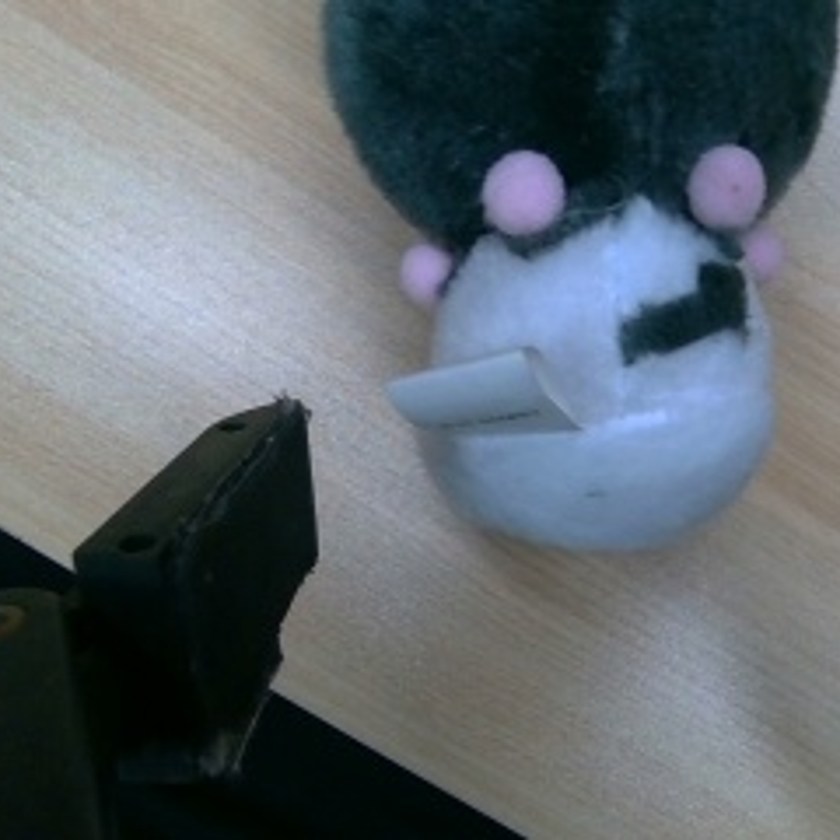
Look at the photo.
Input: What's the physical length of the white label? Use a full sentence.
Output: Physically, the white label is about 0.018m in length.
